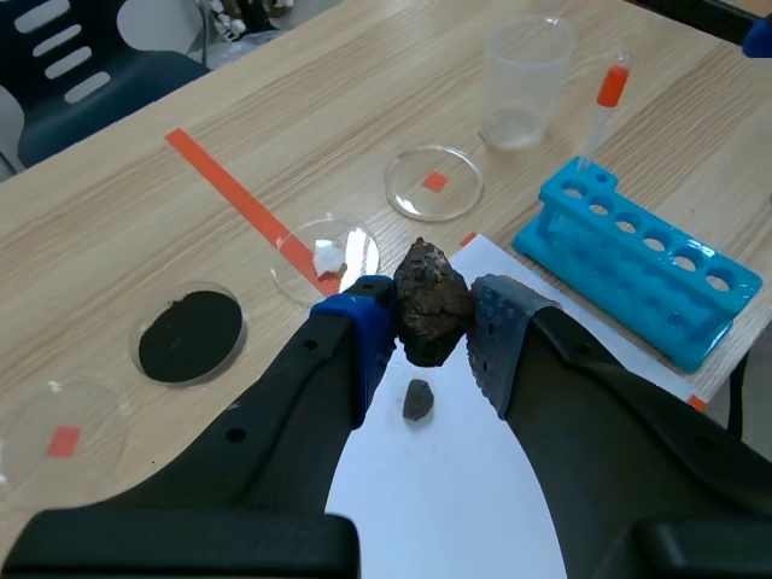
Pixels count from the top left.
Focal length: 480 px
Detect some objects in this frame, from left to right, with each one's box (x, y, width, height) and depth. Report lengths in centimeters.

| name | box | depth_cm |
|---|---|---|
| dark blue plastic chair | [0, 0, 209, 166] | 101.0 |
| clear petri dish | [0, 379, 129, 131] | 32.9 |
| clear petri dish | [129, 282, 118, 105] | 36.7 |
| clear petri dish | [270, 216, 111, 89] | 40.6 |
| white chunk | [312, 240, 33, 37] | 38.8 |
| white paper sheet | [327, 235, 367, 344] | 30.0 |
| clear petri dish | [385, 146, 99, 76] | 44.1 |
| small dark stone | [394, 238, 80, 129] | 14.3 |
| small dark stone | [403, 379, 31, 42] | 31.6 |
| clear plastic cup | [481, 16, 94, 134] | 44.1 |
| blue test tube rack | [511, 159, 251, 213] | 31.4 |
| test tube | [577, 53, 53, 121] | 27.3 |

